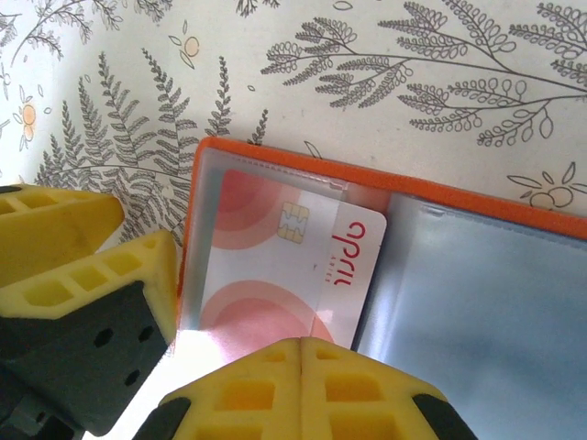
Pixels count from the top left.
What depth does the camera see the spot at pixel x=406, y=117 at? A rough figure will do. 102 millimeters
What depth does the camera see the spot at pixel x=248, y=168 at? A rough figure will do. 116 millimeters
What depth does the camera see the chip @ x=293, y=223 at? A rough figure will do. 109 millimeters
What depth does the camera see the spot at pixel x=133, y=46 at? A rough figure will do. 152 millimeters
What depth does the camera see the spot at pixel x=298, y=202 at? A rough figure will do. 109 millimeters
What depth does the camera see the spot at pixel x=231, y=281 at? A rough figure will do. 120 millimeters
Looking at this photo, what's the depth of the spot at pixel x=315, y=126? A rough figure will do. 116 millimeters
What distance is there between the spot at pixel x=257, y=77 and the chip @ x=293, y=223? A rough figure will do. 54 millimeters
